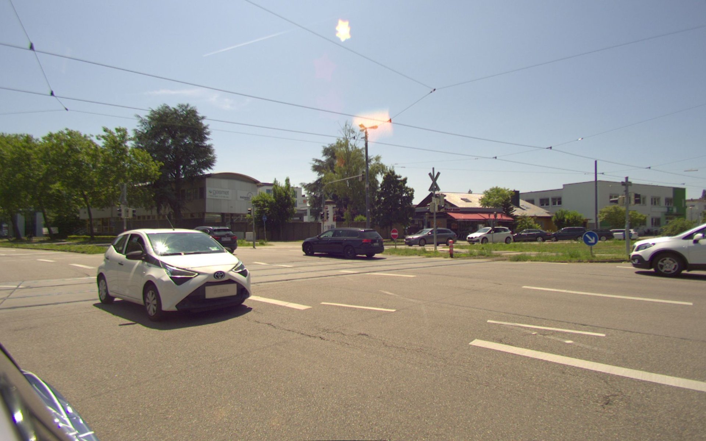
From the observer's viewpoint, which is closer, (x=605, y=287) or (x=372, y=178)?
(x=605, y=287)

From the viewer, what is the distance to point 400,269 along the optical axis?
12.8m

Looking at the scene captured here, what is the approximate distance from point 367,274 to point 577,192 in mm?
67236

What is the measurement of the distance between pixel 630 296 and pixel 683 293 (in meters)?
1.45

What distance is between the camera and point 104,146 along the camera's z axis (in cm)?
4121

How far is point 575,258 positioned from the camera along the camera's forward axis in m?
14.7

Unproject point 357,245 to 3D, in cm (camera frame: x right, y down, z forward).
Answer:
(47, 119, 1717)

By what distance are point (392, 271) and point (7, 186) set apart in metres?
61.6

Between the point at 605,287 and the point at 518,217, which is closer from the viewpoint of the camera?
the point at 605,287

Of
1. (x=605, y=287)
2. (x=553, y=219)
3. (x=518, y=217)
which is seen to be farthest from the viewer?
(x=553, y=219)

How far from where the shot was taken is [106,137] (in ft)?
129

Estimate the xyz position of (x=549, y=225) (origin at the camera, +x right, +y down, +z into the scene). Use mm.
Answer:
(33188, 953, 60292)

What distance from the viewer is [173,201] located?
45.6 meters

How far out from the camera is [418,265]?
1410cm

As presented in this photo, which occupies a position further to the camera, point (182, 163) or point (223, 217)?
point (223, 217)

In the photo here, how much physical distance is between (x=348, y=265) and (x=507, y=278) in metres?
6.62

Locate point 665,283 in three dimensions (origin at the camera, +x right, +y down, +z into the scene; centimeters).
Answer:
(753, 148, 868)

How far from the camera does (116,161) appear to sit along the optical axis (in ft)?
129

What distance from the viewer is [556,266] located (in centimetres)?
1262

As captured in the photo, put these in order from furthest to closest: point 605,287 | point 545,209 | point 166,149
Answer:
point 545,209
point 166,149
point 605,287

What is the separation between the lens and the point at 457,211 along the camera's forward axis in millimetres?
48050

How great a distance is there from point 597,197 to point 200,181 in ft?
209

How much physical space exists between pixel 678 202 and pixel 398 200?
226ft
